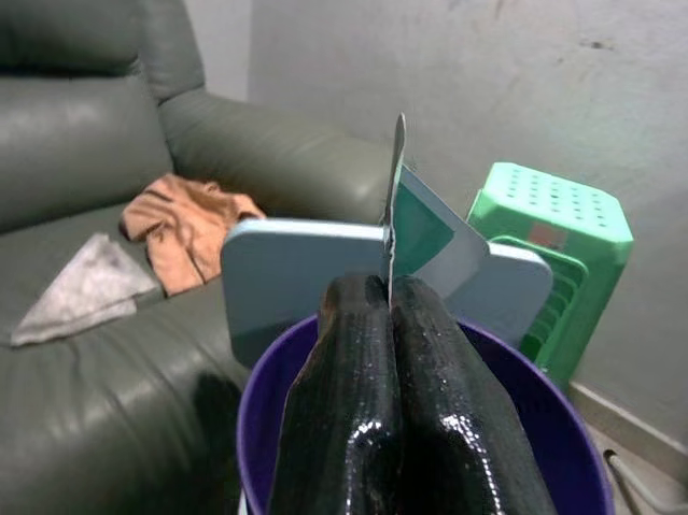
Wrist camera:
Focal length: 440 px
Prompt: How far off is the packet at [423, 224] from whoever took this picture, in millimetres?
Response: 111

Prompt: Under 50 mm from the camera, the spot at [438, 213]? Write 1 for yes and 0 for no.
Response: 0

Prompt: Which would the camera see as farther away: the spot at [429, 22] or the spot at [550, 230]?
Response: spot at [429, 22]

Prompt: Please tell me the depth of the spot at [30, 303] as seen from the camera. (Unit: millimetres)
Response: 564

Prompt: Tell me how far into the scene the spot at [521, 316] sits, measured from the camera. (Unit: millimetres)
Response: 500

Prompt: How far is the packet at [423, 224] to the spot at [550, 230], in millimetres?
Response: 671

Prompt: How far away from the viewer does the spot at [187, 53] sit, in millimetres?
Response: 975

